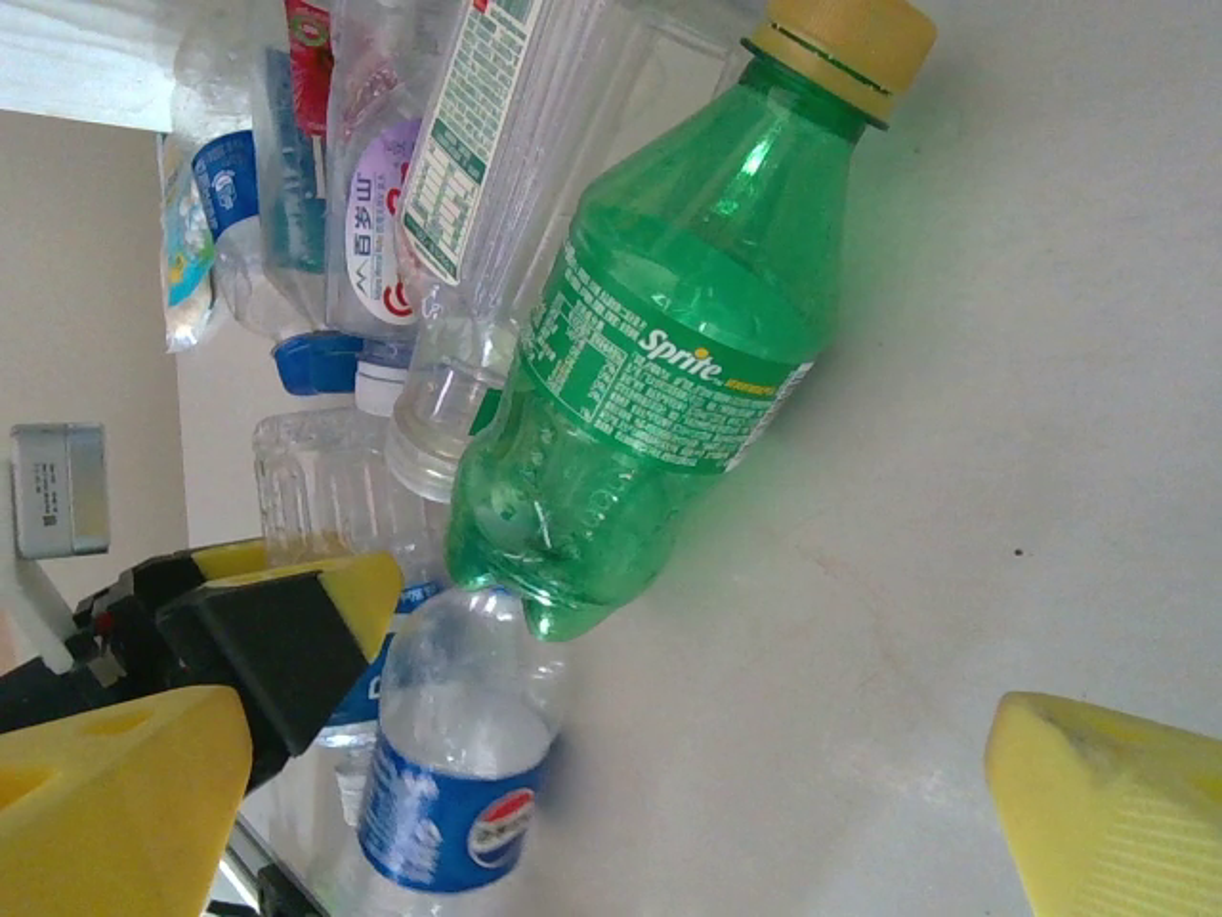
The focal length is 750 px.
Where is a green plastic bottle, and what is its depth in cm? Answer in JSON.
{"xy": [684, 310], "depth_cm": 13.8}
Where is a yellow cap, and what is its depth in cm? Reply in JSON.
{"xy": [863, 48], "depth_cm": 12.5}
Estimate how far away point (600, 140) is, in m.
0.159
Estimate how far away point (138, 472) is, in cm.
62.8
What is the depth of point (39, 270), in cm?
58.0
